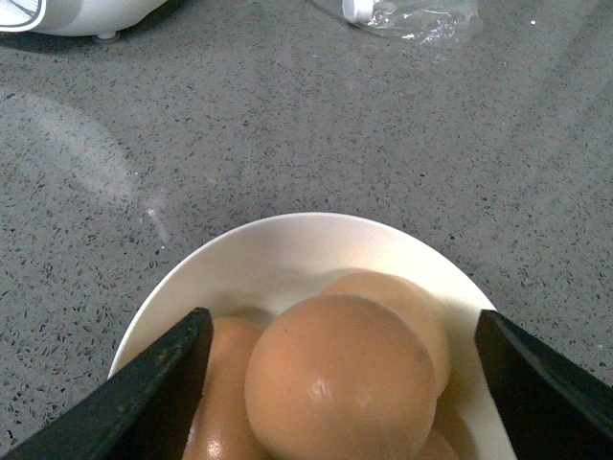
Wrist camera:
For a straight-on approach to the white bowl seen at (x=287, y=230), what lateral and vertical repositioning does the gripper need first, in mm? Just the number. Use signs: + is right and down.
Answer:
[-15, -5]
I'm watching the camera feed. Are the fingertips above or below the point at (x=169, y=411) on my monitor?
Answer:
above
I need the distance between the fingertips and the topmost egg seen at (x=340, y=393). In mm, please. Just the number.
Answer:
32
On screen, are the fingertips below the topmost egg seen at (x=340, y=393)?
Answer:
no
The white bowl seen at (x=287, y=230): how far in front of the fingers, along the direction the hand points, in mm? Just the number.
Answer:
40
